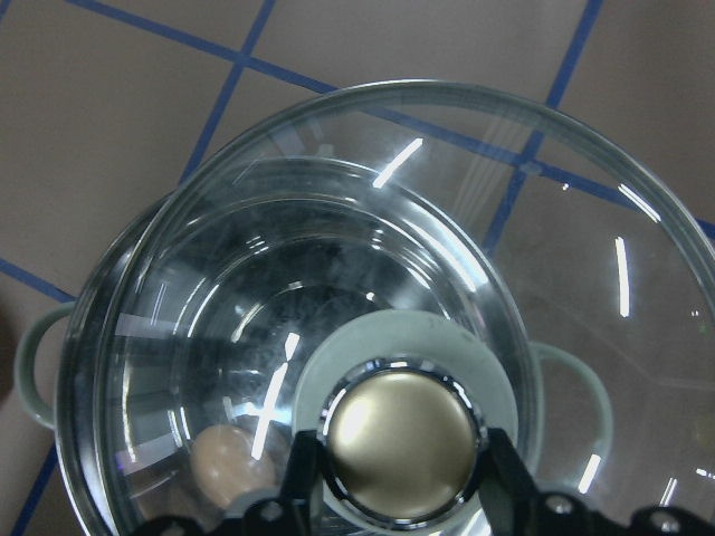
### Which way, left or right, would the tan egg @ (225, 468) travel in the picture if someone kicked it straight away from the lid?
Left.

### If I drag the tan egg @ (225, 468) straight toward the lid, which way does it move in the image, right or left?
Right.

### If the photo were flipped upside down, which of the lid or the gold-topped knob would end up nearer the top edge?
The gold-topped knob.

